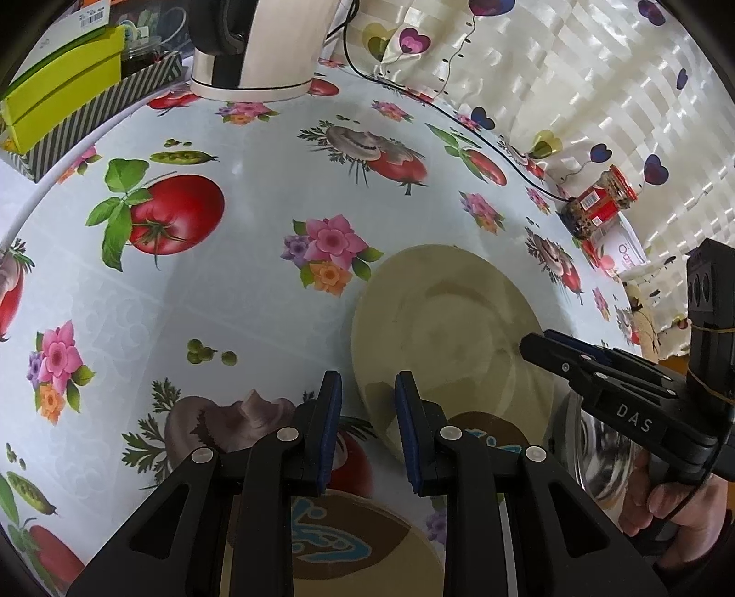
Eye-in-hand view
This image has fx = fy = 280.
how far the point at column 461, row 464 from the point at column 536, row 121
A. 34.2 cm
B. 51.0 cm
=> B
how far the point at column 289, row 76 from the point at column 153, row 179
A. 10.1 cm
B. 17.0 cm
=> B
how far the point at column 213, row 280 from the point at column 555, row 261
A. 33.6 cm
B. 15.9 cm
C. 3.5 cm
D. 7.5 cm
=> A
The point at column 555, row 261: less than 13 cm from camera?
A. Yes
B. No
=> B
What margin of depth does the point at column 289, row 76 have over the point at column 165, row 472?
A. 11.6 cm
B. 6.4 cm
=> A
